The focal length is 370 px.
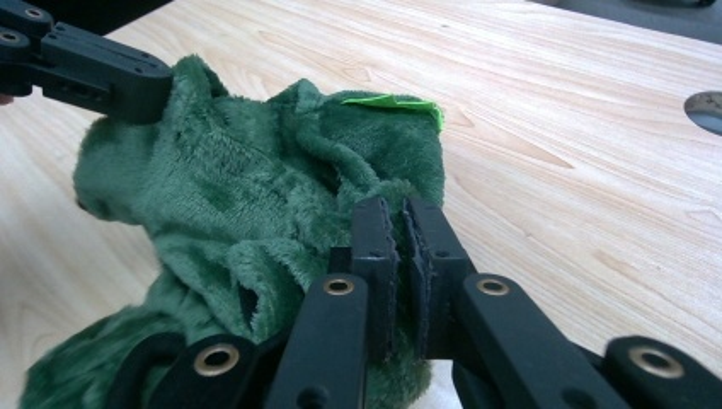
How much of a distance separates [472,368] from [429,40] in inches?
13.01

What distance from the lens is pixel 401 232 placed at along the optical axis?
0.331 feet

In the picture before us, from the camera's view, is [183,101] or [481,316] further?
[183,101]

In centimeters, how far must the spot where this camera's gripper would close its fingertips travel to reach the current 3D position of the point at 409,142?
3.8

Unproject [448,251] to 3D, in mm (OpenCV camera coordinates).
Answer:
(19, 10, 78)

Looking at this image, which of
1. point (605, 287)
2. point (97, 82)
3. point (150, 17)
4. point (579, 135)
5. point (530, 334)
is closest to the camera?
point (530, 334)

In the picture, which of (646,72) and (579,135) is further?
(646,72)

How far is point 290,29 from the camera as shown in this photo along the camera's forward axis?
380 mm

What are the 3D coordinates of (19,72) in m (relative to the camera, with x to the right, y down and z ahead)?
(-0.116, -0.045, 0.126)

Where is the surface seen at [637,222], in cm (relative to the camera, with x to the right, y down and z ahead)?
(15.7, 1.0, 20.8)

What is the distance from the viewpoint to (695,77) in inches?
10.76

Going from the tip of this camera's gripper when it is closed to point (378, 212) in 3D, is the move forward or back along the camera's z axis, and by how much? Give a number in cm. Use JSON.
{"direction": "back", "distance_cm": 1.9}

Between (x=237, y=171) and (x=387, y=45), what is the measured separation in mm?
252

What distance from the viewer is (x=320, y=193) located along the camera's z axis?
12.7cm

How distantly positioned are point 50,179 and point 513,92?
1.195ft

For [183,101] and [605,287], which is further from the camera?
[605,287]

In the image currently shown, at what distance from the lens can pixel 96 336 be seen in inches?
6.83

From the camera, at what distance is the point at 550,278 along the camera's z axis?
0.19 metres

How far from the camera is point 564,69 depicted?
0.968 feet

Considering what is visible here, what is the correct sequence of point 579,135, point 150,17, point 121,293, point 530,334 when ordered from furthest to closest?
point 150,17, point 579,135, point 121,293, point 530,334

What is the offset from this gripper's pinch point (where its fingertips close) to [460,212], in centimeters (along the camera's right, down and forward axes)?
(5.2, -0.2, 11.3)

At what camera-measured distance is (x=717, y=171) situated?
223 mm

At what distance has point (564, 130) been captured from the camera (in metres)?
0.26

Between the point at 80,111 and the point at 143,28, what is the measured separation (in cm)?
14.6

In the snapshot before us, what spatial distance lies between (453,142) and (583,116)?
9.5 centimetres

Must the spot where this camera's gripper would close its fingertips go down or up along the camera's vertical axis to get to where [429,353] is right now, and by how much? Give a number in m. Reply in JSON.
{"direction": "down", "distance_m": 0.026}

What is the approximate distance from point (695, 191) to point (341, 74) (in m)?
0.26
